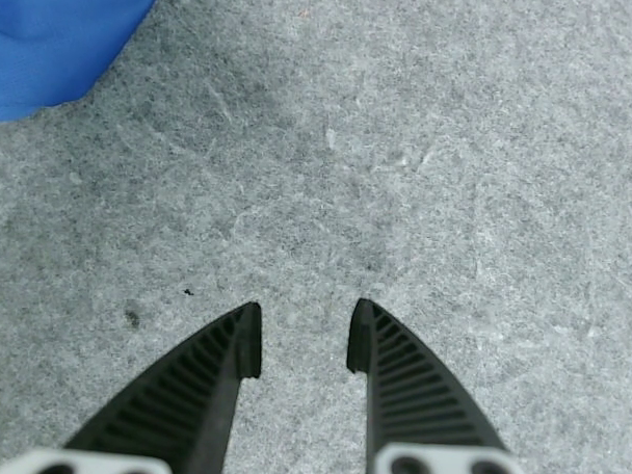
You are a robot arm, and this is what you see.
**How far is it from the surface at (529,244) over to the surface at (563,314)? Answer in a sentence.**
The surface at (563,314) lies at a distance from the surface at (529,244) of about 4.0 centimeters.

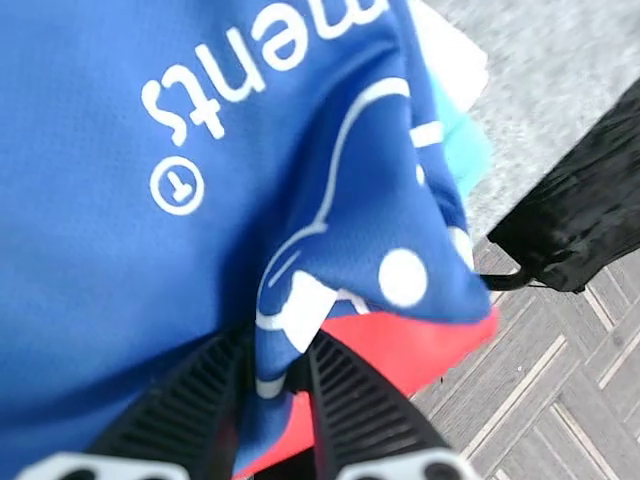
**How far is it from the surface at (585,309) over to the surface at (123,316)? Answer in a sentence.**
The surface at (123,316) lies at a distance from the surface at (585,309) of about 141.8 centimeters.

